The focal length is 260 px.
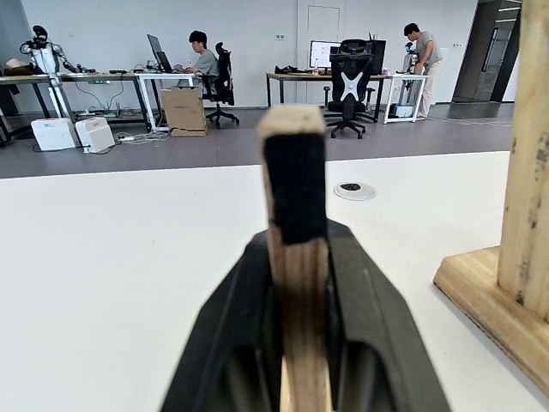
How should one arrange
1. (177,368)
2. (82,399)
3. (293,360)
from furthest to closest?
(82,399), (293,360), (177,368)

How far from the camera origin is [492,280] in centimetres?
17.8

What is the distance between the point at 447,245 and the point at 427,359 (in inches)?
9.43

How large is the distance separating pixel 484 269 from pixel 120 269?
28.3cm

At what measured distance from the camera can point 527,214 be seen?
14.3 centimetres

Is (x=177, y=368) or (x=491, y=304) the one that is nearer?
(x=177, y=368)

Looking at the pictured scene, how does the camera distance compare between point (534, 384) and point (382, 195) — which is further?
point (382, 195)

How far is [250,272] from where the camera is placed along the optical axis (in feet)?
0.213

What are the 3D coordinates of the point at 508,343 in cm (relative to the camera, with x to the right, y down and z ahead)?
(13.6, 7.5, 15.6)

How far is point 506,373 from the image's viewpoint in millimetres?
149

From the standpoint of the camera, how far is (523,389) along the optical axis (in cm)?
14.1

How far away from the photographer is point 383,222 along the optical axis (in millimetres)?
287

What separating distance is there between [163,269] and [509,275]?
250mm

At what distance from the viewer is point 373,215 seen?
0.300 metres

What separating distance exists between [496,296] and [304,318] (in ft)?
0.542

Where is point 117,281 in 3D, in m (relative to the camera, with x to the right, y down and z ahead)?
(-0.132, 0.048, 0.206)

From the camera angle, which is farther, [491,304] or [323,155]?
[491,304]

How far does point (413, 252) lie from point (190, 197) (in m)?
0.259

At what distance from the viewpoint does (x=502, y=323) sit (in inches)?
6.27

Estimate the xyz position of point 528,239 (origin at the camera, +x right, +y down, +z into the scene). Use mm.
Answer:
(138, 11, 146)

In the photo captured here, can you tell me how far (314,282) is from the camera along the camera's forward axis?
0.063 meters

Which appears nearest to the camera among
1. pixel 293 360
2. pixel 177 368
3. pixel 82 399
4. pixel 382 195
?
pixel 177 368
